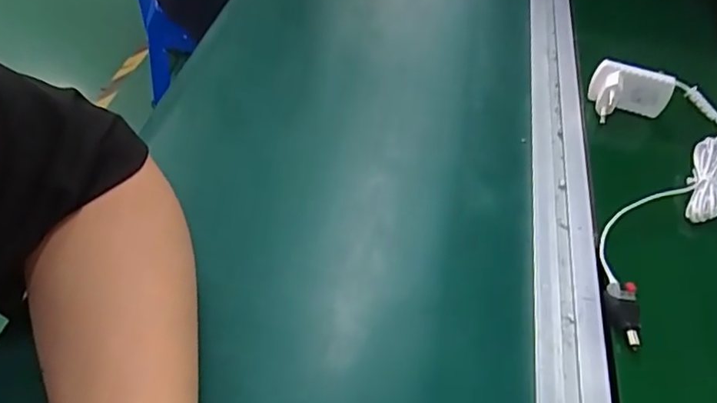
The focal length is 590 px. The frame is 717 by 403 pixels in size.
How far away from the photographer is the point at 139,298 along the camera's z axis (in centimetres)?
28.5

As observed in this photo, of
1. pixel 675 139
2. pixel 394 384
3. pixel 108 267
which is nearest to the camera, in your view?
pixel 108 267

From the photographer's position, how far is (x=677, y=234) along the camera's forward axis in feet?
1.414

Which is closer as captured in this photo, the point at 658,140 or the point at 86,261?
the point at 86,261

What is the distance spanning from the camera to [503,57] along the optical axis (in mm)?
545

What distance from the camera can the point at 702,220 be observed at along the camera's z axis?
428 mm

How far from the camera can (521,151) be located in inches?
18.35

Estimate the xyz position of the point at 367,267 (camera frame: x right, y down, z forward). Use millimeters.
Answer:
(6, 42, 385)

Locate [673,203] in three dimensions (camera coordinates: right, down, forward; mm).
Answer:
(227, 1, 434)

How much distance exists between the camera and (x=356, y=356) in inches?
13.34

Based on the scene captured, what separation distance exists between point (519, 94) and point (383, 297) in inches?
9.44

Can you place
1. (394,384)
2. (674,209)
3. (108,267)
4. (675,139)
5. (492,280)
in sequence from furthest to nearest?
(675,139), (674,209), (492,280), (394,384), (108,267)

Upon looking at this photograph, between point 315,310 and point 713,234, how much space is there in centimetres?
28.9

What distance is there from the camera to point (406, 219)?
0.408 meters

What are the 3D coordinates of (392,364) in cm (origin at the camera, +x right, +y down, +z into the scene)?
(1.9, 9.1, 33.6)

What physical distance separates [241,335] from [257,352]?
0.014m

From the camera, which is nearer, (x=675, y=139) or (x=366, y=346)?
(x=366, y=346)

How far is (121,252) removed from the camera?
0.960ft

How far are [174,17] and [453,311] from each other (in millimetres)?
945

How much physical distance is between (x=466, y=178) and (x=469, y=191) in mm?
12

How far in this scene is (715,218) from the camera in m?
0.426

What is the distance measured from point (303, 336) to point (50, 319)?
0.134 metres

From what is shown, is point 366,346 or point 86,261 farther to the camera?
point 366,346
